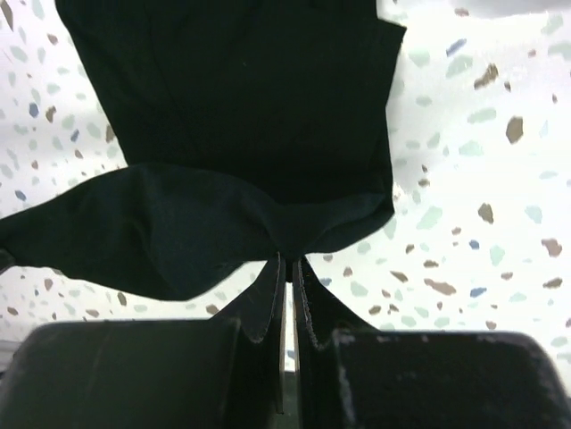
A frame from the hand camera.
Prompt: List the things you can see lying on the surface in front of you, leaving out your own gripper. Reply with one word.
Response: Cloth

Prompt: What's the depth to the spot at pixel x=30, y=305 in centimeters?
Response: 50 cm

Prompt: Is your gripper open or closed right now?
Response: It looks closed.

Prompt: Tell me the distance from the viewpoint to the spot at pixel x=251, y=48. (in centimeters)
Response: 30 cm

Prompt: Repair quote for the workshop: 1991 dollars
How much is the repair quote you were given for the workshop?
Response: 1991 dollars

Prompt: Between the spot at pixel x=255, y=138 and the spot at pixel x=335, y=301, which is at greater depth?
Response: the spot at pixel x=255, y=138

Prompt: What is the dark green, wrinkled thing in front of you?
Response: It is a piece of dark green fabric that looks like a garment.

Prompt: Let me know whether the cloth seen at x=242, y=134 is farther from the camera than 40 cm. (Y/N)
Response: N

